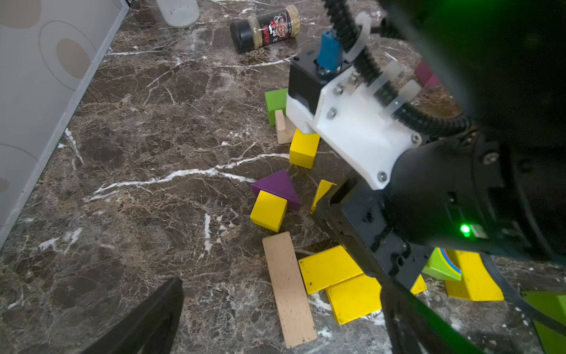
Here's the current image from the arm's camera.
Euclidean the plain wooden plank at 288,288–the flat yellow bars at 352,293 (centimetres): 5.9
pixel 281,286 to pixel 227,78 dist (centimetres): 28.0
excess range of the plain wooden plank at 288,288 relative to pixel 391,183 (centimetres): 7.2
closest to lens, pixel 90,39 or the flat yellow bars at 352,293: flat yellow bars at 352,293
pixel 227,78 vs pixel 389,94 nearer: pixel 389,94
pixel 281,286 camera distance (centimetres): 18.8
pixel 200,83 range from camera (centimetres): 30.5
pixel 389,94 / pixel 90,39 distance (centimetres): 54.3
